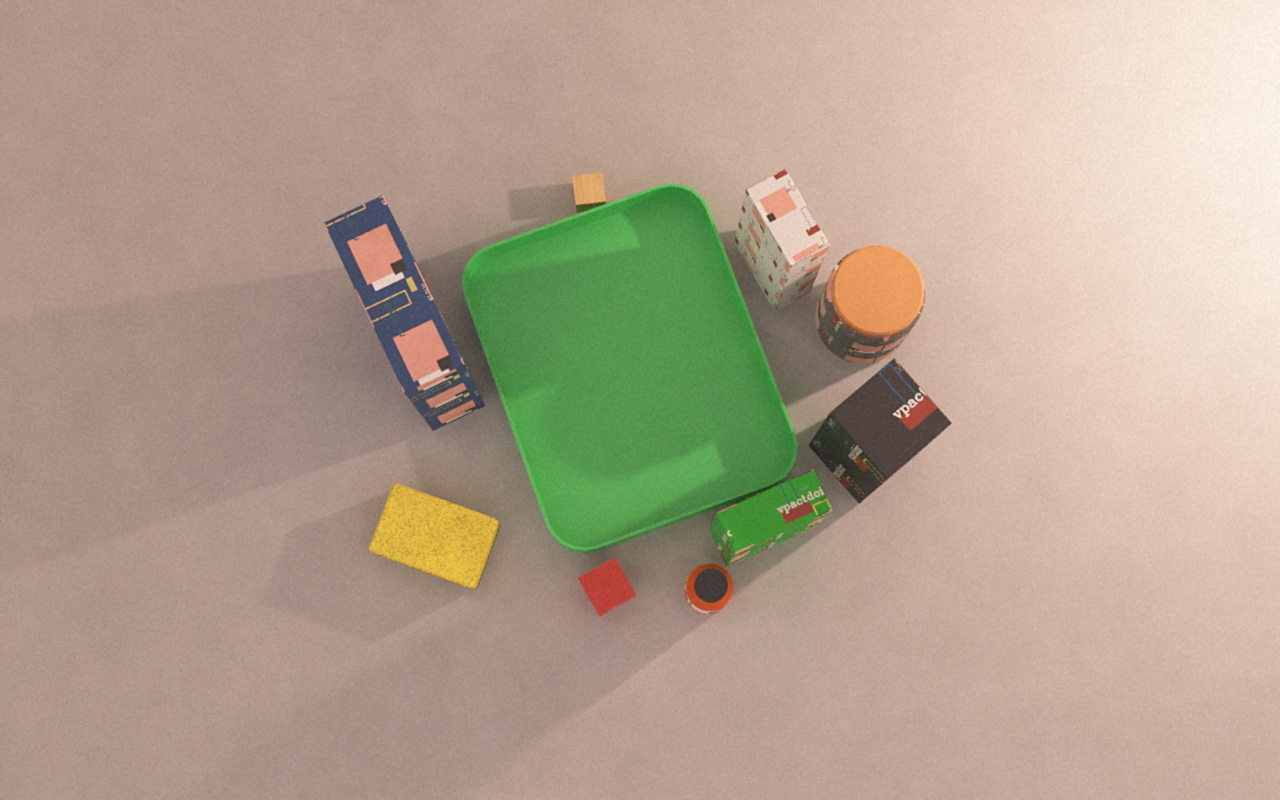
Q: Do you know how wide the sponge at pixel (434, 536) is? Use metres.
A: ~0.07 metres
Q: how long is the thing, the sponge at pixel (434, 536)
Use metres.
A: ~0.11 metres
